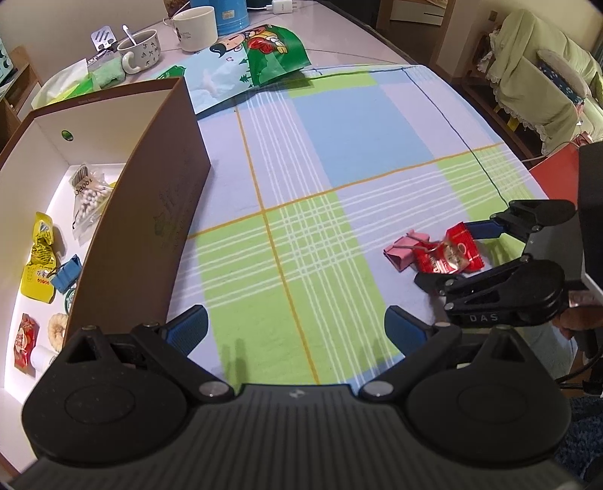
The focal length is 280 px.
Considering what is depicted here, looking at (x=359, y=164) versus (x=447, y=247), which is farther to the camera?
(x=359, y=164)

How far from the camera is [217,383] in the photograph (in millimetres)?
62

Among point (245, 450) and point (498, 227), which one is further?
point (498, 227)

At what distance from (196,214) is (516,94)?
2023 millimetres

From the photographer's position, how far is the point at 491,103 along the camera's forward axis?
1.584m

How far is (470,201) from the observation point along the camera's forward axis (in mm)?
288

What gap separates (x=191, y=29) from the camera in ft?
1.287

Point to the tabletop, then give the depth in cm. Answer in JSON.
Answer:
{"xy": [361, 136], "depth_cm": 32.6}

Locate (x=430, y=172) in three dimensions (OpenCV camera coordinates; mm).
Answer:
(161, -81, 305)

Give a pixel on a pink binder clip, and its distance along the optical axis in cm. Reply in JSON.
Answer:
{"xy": [405, 250], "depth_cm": 24.3}

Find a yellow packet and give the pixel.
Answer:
(39, 264)

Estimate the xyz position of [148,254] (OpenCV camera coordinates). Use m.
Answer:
(-0.110, 0.011, 0.188)

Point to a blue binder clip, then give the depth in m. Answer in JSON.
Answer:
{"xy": [66, 274], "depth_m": 0.227}

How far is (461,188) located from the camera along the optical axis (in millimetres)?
296

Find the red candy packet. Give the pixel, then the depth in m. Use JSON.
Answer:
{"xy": [448, 256], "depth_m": 0.231}

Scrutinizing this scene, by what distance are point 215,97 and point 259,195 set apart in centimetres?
16.7

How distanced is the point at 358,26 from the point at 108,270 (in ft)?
2.320

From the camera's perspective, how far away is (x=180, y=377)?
2.50 inches

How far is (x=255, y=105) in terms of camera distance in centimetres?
35.0

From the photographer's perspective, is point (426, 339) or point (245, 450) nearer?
point (245, 450)

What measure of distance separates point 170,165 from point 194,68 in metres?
0.231

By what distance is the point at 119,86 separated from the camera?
0.654 ft

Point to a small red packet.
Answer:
(26, 339)
